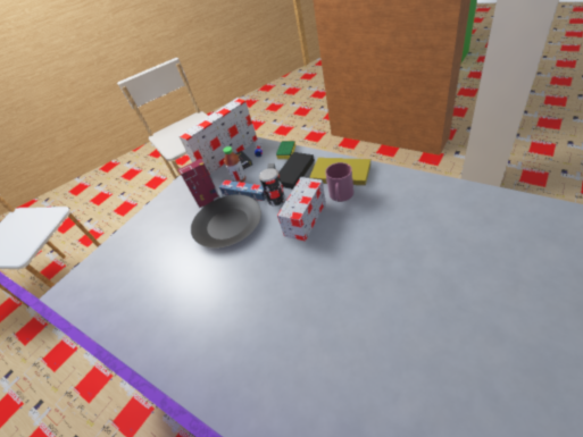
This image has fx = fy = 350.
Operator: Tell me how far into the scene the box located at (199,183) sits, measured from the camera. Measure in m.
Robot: 1.25 metres
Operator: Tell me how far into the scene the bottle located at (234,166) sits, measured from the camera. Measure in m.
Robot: 1.31 metres
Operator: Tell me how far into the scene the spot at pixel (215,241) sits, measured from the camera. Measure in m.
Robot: 1.16 metres
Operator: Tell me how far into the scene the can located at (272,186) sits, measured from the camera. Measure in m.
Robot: 1.17 metres
